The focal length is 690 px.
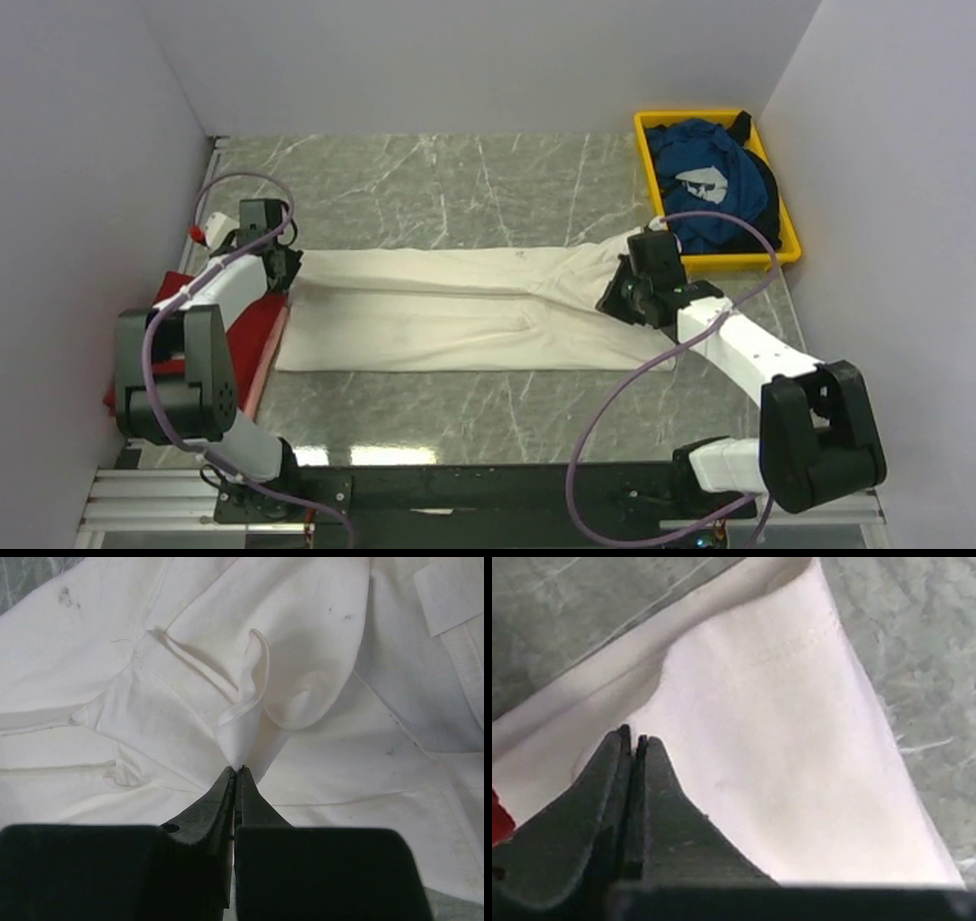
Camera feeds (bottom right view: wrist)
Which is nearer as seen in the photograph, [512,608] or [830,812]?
[512,608]

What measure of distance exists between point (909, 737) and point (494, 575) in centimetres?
14.6

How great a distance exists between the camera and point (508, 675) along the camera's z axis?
6.81 inches

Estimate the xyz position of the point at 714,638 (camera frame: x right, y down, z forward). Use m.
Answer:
(-0.006, -0.029, 0.195)

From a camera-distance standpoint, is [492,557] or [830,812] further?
[830,812]

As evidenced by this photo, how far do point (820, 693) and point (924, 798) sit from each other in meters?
0.064

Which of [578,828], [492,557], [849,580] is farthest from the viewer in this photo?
[849,580]

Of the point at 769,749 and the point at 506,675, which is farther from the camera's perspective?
the point at 769,749

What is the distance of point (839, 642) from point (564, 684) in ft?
0.278

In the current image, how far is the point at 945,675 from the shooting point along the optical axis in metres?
0.237

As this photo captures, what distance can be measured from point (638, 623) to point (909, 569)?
8.9 centimetres

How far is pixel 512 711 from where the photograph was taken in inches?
6.96

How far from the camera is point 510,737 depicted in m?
0.178

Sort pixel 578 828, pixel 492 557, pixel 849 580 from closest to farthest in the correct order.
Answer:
pixel 578 828, pixel 492 557, pixel 849 580

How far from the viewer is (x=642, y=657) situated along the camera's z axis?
18.7cm

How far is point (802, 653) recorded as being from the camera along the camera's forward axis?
20.9cm

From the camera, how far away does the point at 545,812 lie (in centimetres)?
9.9

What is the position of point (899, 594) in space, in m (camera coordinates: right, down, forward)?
(0.051, -0.045, 0.217)

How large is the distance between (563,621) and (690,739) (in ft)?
0.172

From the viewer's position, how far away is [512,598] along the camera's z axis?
16.6 cm

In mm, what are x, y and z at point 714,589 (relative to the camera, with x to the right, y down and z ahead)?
(-5, -42, 189)

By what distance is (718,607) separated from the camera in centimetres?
19.1

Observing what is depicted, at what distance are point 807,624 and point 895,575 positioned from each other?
0.110ft
